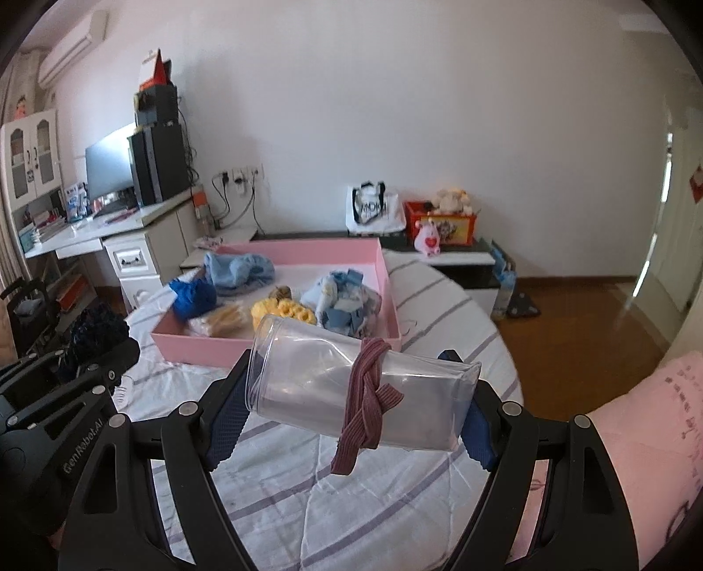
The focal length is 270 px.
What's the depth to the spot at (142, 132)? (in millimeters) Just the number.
832

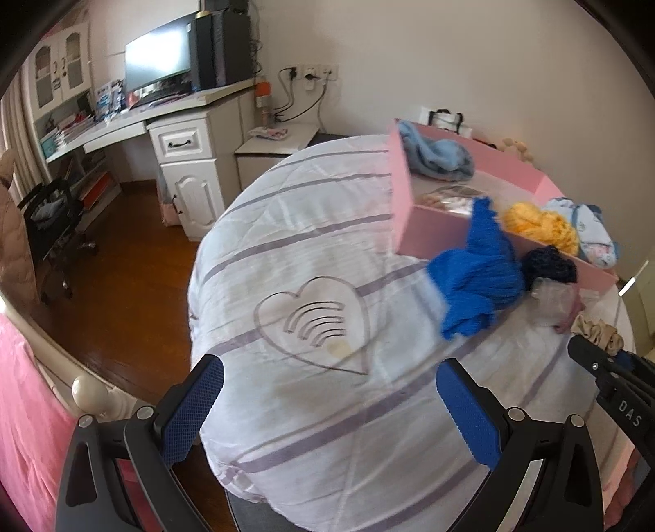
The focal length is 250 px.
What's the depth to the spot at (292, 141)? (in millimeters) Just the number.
1022

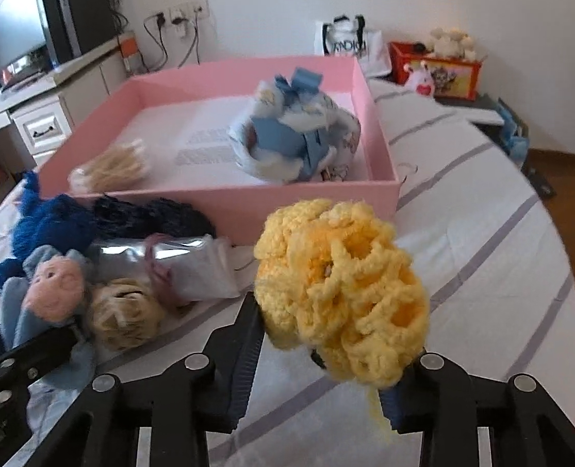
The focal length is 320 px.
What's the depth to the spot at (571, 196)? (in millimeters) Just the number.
1228

